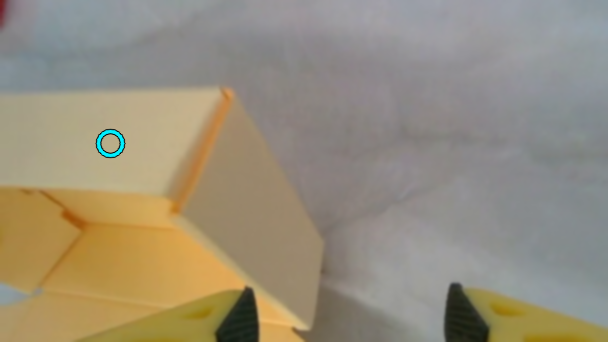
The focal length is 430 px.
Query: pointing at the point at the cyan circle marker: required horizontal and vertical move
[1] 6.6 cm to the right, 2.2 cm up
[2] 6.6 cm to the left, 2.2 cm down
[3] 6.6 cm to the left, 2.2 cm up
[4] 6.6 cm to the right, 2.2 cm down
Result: 3
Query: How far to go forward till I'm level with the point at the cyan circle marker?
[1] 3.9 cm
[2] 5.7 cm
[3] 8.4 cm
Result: 1
